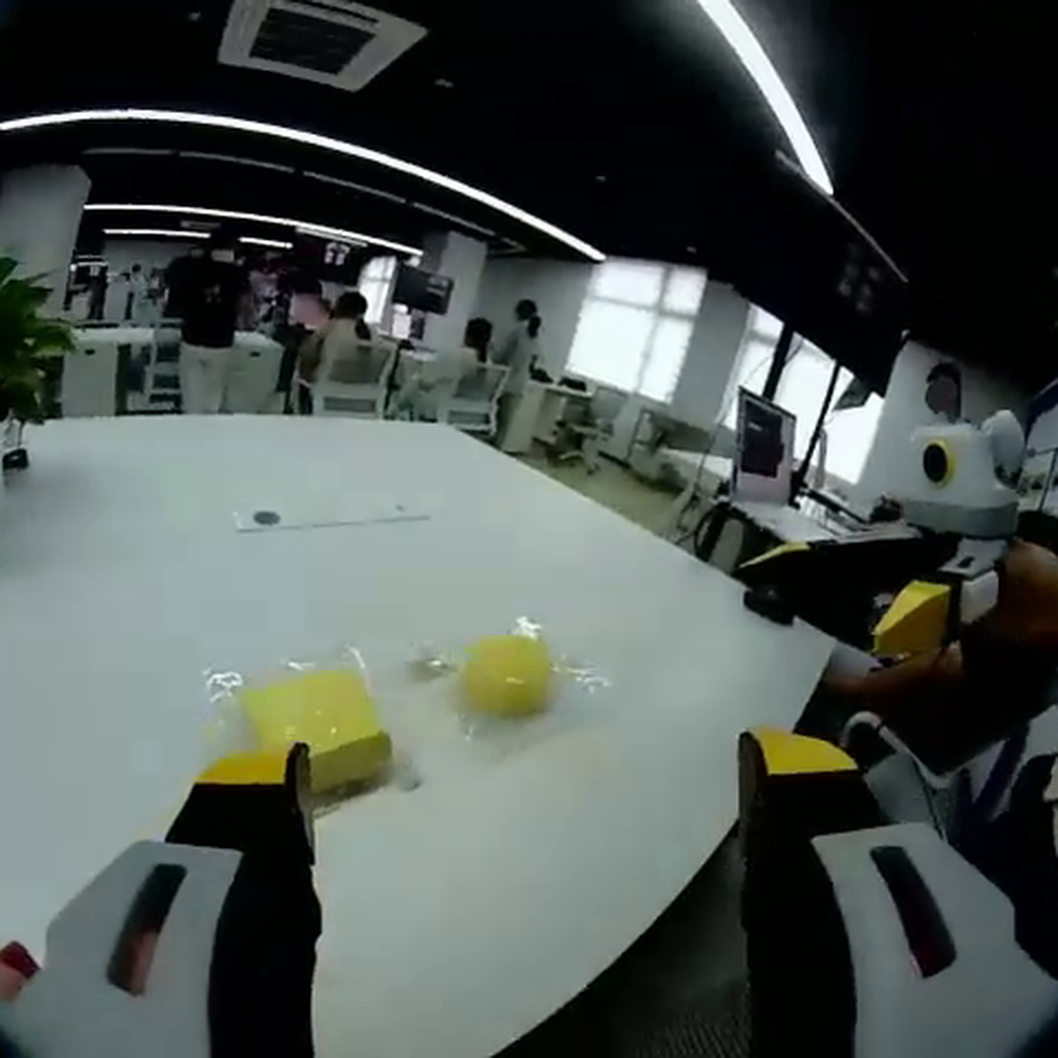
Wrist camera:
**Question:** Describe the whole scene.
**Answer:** A gripper with two jaws reaches over a white table holding two yellow items in clear plastic wrapping. Behind it is an office with a dark ceiling, strip lights, desks and several people. Part of some white, black and yellow equipment is visible on the right.

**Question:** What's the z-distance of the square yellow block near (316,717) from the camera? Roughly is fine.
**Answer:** 0.26 m

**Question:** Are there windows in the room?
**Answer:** Yes, there are bright windows in the background.

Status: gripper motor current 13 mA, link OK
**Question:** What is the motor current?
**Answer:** The gripper motor current is 13 mA.

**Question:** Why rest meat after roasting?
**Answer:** Resting lets the juices settle, so less is lost when the meat is cut.

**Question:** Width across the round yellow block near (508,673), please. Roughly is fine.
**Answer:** 0.08 m

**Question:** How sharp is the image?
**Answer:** Rather soft and slightly blurry.

